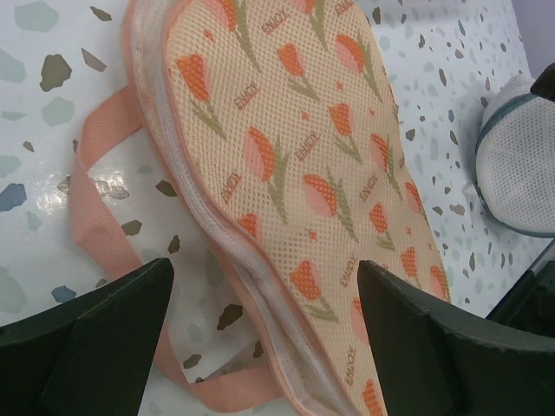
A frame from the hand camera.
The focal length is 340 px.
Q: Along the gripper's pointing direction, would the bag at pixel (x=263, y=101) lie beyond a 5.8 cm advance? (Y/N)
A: Y
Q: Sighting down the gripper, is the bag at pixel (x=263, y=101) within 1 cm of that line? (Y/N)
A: N
